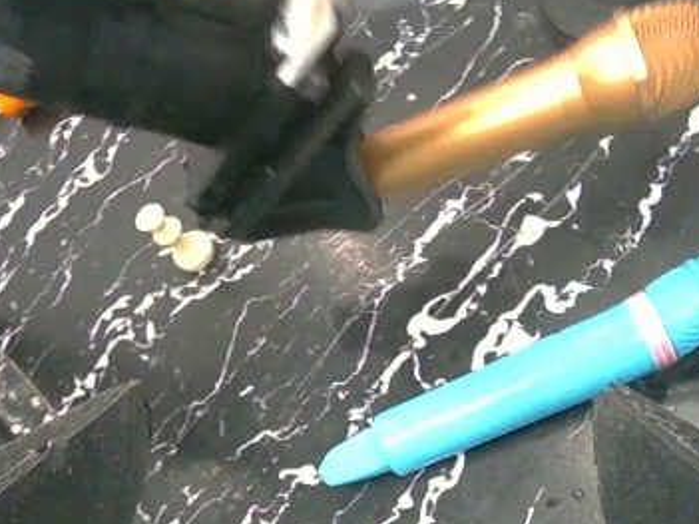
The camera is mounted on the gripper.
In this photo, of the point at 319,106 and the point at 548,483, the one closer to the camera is the point at 319,106.
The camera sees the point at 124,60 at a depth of 26 cm.
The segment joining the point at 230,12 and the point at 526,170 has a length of 21 cm.
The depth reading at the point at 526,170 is 43 cm.
